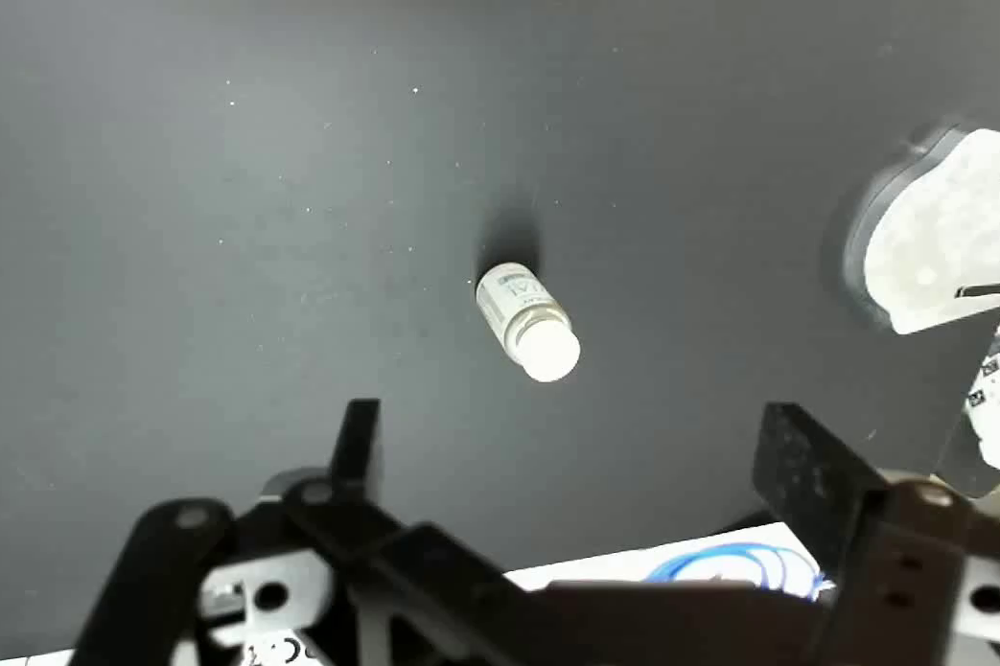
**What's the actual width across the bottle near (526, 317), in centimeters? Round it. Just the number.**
5

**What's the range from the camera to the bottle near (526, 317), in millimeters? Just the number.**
479

